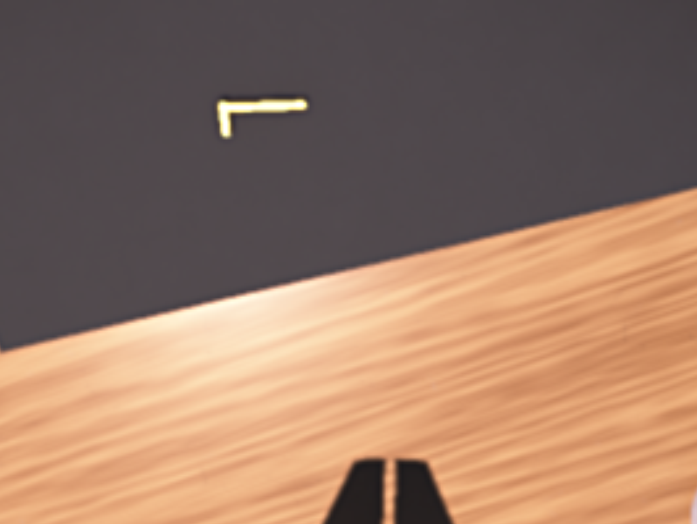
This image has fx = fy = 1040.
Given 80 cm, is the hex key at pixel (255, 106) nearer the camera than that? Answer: yes
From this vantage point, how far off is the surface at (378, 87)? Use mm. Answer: 406 mm.
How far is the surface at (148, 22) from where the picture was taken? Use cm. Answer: 39.9 cm from the camera.
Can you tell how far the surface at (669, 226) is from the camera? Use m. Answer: Close to 0.428 m.
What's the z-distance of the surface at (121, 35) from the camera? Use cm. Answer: Maybe 40.2 cm.
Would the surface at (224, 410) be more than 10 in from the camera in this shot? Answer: yes
